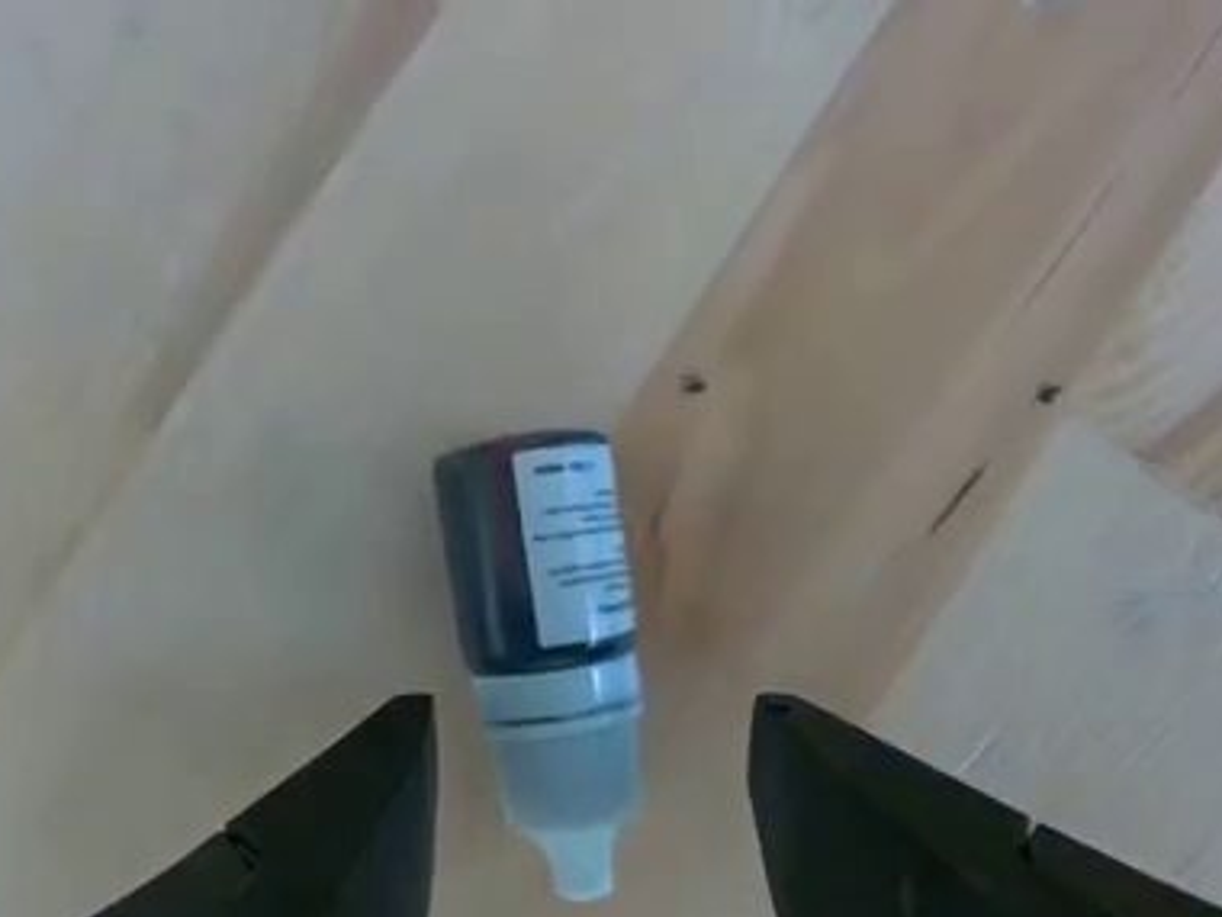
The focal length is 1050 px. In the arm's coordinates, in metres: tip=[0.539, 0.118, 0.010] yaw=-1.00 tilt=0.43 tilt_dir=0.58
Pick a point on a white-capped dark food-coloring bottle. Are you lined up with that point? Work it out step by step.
White-capped dark food-coloring bottle: pixel (525, 487)
Where the gripper would land: (619, 754)
Gap right in the image: about -0.009 m
Gap up in the image: about 0.026 m
Image right, in the arm's axes = (cos(yaw), sin(yaw)) = (cos(-1.00), sin(-1.00)) = (0.540, -0.841)
Image up, in the arm's axes = (-sin(yaw), cos(yaw)) = (0.841, 0.540)
Move = gap right * image right + gap up * image up = -0.009 * (0.540, -0.841) + 0.026 * (0.841, 0.540) = (0.017, 0.022) m
New position = tip + move = (0.539, 0.118) + (0.017, 0.022) = (0.556, 0.140) m
Length of the move = sqrt(0.017^2 + 0.022^2) = 0.028 m
Lined up (within 0.02 m)? 0.028 >= 0.02, so no
